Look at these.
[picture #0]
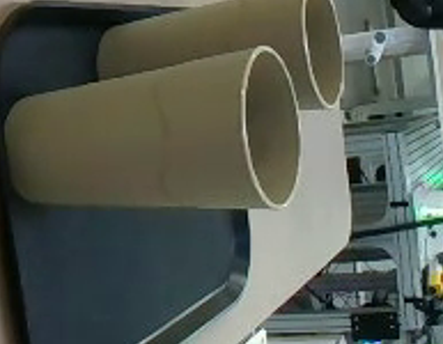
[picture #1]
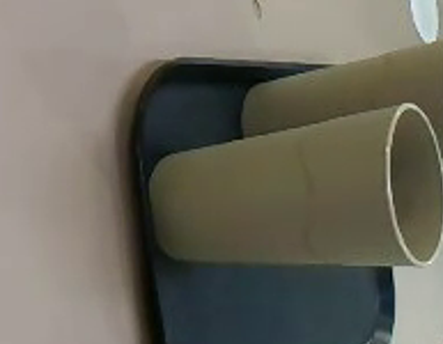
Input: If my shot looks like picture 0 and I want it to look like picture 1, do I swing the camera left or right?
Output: left
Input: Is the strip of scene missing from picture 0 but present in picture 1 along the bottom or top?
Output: top
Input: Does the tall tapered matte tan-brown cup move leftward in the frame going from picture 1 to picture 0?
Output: yes
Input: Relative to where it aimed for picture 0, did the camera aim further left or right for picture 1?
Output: left
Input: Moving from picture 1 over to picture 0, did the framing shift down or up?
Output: down
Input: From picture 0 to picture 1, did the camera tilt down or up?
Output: up
